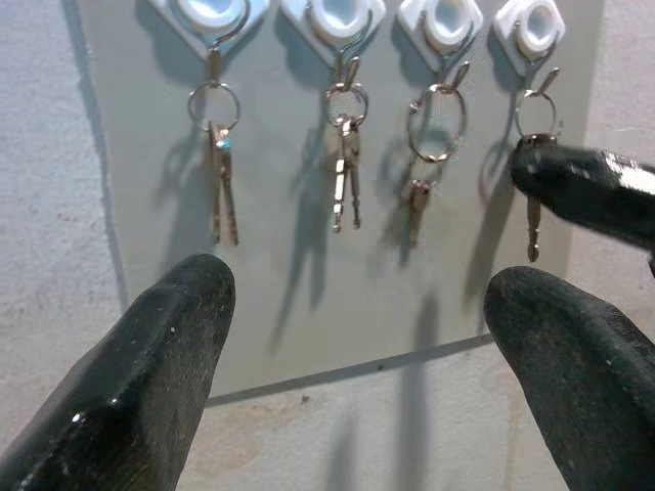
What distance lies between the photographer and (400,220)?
0.24m

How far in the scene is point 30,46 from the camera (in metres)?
0.16

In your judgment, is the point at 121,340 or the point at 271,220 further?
the point at 271,220

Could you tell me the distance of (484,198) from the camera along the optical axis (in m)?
0.26

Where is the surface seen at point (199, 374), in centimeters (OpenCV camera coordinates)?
(-2.6, 2.5, 7.9)

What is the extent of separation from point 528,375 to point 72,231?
7.44 inches

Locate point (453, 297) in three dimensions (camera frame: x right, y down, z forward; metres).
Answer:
(0.079, 0.034, 0.275)

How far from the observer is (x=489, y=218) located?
0.873 feet

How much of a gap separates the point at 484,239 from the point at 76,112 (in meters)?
0.23

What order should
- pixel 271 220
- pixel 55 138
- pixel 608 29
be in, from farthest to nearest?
pixel 608 29, pixel 271 220, pixel 55 138

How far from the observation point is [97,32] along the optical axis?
0.548ft

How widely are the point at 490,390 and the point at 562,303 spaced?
10.76 inches

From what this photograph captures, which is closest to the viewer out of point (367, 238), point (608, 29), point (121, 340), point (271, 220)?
point (121, 340)

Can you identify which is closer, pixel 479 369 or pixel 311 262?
pixel 311 262

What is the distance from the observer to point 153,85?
0.18 metres

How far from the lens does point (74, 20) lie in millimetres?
164

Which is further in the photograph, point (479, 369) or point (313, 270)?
point (479, 369)

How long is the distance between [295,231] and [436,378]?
15.6cm

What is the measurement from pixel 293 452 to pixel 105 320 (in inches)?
5.63

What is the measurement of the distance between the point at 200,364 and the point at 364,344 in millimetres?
189

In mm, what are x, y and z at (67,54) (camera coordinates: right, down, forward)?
(-108, -77, 166)

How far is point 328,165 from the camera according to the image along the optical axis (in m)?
0.22

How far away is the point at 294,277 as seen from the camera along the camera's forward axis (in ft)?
0.74
